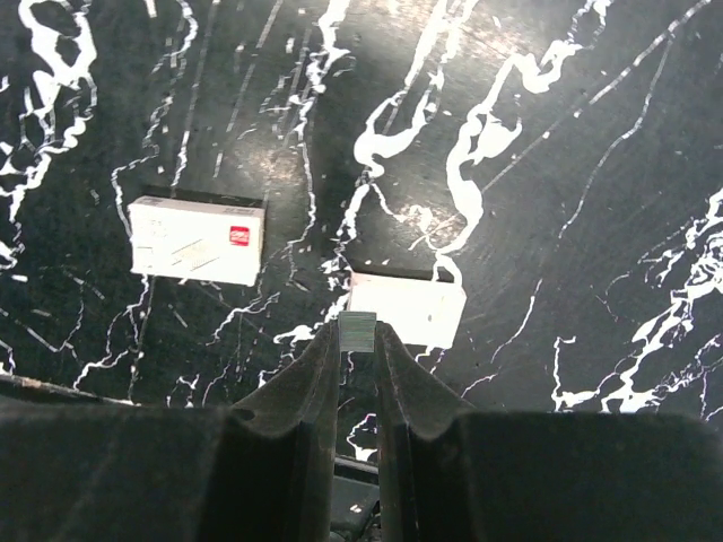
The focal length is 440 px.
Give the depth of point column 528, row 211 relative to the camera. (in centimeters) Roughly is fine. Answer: around 20 centimetres
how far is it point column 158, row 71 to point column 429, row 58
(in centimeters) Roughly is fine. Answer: around 11 centimetres
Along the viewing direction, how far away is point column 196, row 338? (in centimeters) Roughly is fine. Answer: around 23 centimetres
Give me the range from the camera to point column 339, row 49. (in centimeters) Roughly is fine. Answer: around 17 centimetres
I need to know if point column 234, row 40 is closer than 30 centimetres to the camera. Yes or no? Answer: yes
